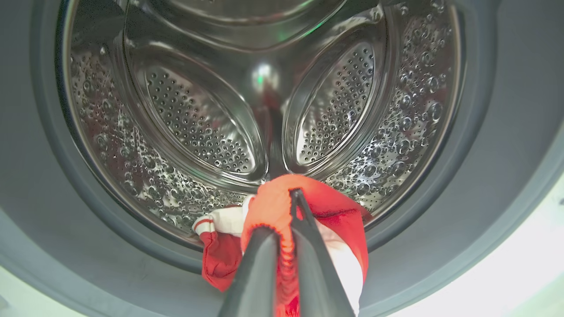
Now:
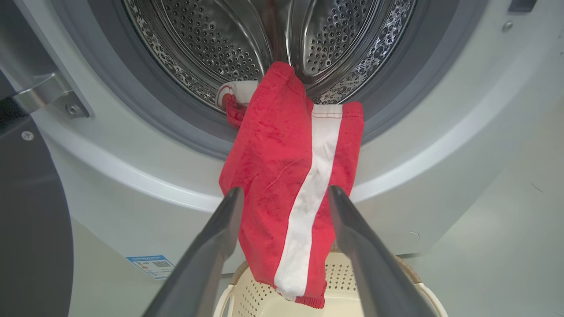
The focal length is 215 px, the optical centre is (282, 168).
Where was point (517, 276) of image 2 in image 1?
out of view
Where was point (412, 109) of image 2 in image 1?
[440, 276]
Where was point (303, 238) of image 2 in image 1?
out of view
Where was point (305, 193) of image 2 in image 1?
out of view
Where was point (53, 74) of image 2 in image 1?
out of view
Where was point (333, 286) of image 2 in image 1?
out of view
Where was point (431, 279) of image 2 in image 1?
out of view
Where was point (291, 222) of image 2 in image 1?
out of view
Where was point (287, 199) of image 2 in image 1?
out of view
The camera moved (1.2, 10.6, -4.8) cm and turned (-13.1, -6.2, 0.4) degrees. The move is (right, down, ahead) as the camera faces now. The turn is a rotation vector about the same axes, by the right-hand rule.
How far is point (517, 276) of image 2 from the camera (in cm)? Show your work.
Match in image 1: out of view, so can't triangulate
Estimated depth: about 47.9 cm
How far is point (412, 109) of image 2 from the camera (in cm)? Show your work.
Match in image 1: (440, 276)
Lens distortion: small
Corrected for the turn = (440, 276) rotated by (13.1, 6.2, -0.4) degrees = (464, 225)
Disparity in y = 225 - 109 = 116 px
Pixels from centre = 225 - 168 = 57 px
Depth = (focal length * move down - pixels from centre * move ahead) / disparity = (215 * 10.6 - 57 * (-4.8)) / 116 = (2279 - (-273.6)) / 116 = 2552.6 / 116 = 22.0 cm
